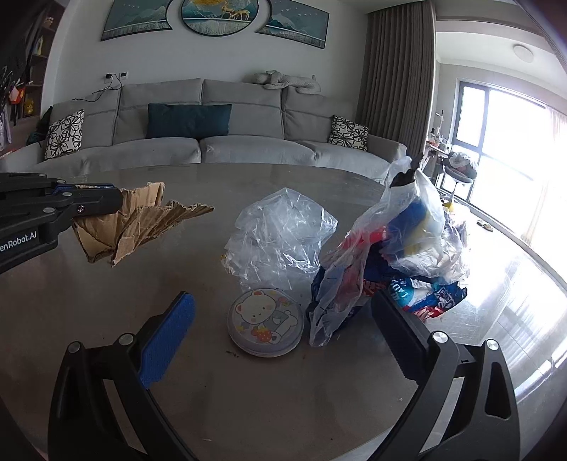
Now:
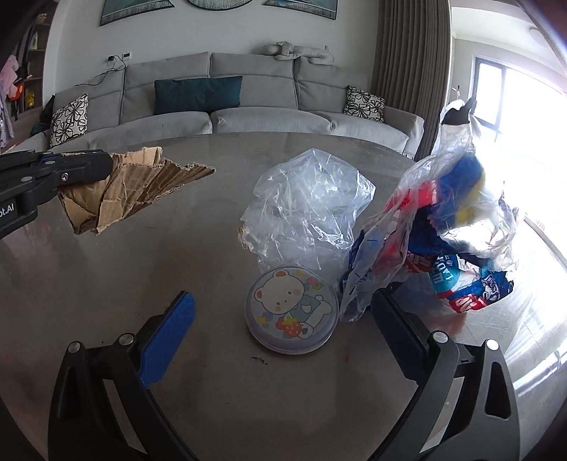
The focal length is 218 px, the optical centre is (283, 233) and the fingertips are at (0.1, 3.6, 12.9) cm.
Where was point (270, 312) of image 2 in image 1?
[247, 322]
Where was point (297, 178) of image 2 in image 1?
[272, 214]
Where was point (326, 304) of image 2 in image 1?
[293, 318]
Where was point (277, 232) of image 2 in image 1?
[255, 259]
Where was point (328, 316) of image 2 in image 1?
[294, 327]
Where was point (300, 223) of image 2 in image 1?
[274, 252]
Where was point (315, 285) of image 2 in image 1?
[285, 303]
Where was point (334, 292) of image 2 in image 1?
[301, 310]
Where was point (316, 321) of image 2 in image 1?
[284, 331]
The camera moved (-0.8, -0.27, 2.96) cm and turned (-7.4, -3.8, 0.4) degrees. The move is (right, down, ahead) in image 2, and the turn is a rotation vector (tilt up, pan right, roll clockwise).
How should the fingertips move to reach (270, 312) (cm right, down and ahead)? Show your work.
Same point in image 1: (247, 322)
Lens distortion: too large to triangulate
Depth ~ 11.8 cm
Right of the camera ~ -0.7 cm
Down from the camera ~ 4.5 cm
Offset = (right, down, depth) - fingertips = (-0.7, 4.5, 11.8) - (0.1, 3.6, 12.9) = (-0.8, 0.9, -1.1) cm
Between the fingers? yes
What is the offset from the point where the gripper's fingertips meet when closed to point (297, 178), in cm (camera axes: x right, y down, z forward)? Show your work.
Same point in image 1: (272, 214)
Lens distortion: small
Without the rotation = (272, 214) rotated by (7.4, 3.8, -0.4) degrees = (286, 185)
Disparity in x = 286 - 297 = -11 px
Pixels from centre = 286 - 283 = 3 px
Depth = (focal length * move right - pixels from centre * move ahead) / disparity = (218 * (-0.8) - 3 * 2.96) / (-11) = (-174.4 - 8.88) / (-11) = -183.28 / (-11) = 16.7 cm
Right of the camera = (x - centre x) * depth / focal length = (297 - 283) * 16.7 / 218 = 1.1 cm
Down from the camera = (y - centre y) * depth / focal length = (178 - 233) * 16.7 / 218 = -4.2 cm
Offset = (right, down, depth) - fingertips = (1.1, -4.2, 16.7) - (0.1, 3.6, 12.9) = (1.0, -7.8, 3.8) cm
Between the fingers? no
